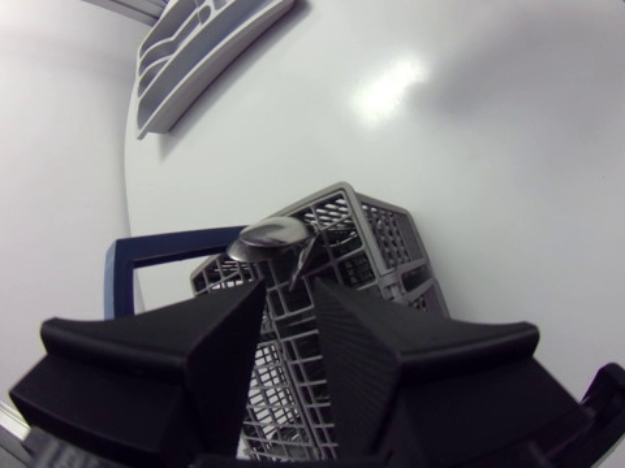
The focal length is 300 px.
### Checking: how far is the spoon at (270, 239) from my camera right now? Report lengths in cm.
13.3 centimetres

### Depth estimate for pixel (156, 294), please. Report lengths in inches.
18.8 inches

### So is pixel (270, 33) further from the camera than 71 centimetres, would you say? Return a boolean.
false

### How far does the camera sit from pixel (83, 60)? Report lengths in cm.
58.0 centimetres

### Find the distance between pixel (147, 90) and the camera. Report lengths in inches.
16.7 inches

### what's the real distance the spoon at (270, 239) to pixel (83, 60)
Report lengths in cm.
96.7 centimetres

